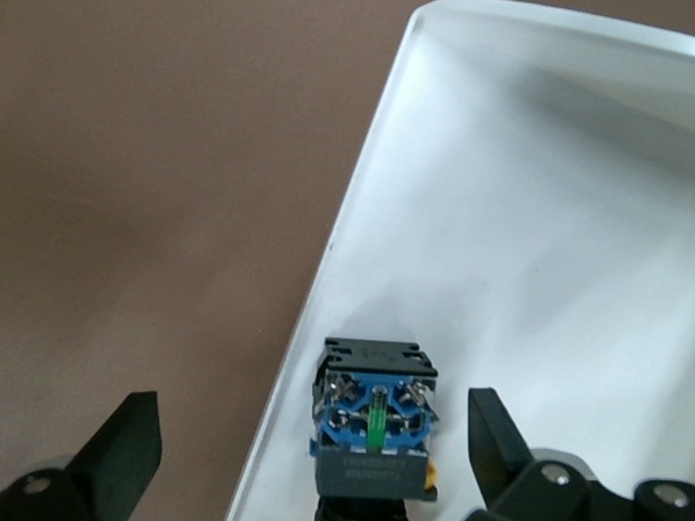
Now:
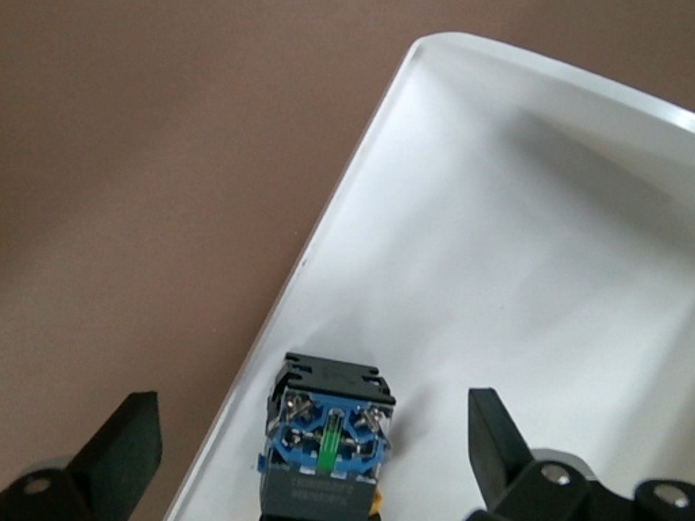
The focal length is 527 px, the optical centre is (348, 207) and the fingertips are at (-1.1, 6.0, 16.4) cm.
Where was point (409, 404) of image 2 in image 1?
[451, 377]
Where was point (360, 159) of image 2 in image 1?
[374, 136]
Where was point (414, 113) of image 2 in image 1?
[422, 84]
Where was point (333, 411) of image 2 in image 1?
[376, 389]
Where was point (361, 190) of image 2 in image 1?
[379, 168]
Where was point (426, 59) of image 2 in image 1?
[428, 27]
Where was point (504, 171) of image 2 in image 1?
[520, 131]
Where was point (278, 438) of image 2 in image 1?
[326, 421]
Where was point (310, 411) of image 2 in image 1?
[354, 391]
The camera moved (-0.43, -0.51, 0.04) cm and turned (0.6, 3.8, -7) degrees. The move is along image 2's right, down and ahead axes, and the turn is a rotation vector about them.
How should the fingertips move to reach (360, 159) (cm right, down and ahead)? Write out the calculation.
Same point in image 1: (374, 136)
Lens distortion: small
With the camera's turn undone = (374, 136) rotated by (-0.6, -3.8, 7) degrees = (347, 143)
Shift in y = 143 - 159 = -16 px
Pixels from centre = 143 - 207 = -64 px
Depth = (focal length * move down - pixels from centre * move ahead) / shift = (527 * (-0.51) - (-64) * 0.04) / (-16) = (-268.77 - (-2.56)) / (-16) = -266.21 / (-16) = 16.6 cm
Right of the camera = (x - centre x) * depth / focal length = (360 - 348) * 16.6 / 527 = 0.4 cm
Down from the camera = (y - centre y) * depth / focal length = (159 - 207) * 16.6 / 527 = -1.5 cm
Offset = (right, down, depth) - fingertips = (0.4, -1.5, 16.6) - (-1.1, 6.0, 16.4) = (1.5, -7.5, 0.2) cm
If I closed now, would that point be between the fingertips? no
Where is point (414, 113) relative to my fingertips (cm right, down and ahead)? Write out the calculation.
Same point in image 1: (422, 84)
Lens distortion: small
With the camera's turn undone = (422, 84) rotated by (-0.6, -3.8, 7) degrees = (401, 98)
Shift in y = 98 - 113 = -15 px
Pixels from centre = 98 - 207 = -109 px
Depth = (focal length * move down - pixels from centre * move ahead) / shift = (527 * (-0.51) - (-109) * 0.04) / (-15) = (-268.77 - (-4.36)) / (-15) = -264.41 / (-15) = 17.6 cm
Right of the camera = (x - centre x) * depth / focal length = (414 - 348) * 17.6 / 527 = 2.2 cm
Down from the camera = (y - centre y) * depth / focal length = (113 - 207) * 17.6 / 527 = -3.1 cm
Offset = (right, down, depth) - fingertips = (2.2, -3.1, 17.6) - (-1.1, 6.0, 16.4) = (3.3, -9.1, 1.2) cm
If I closed now, would that point be between the fingertips? no
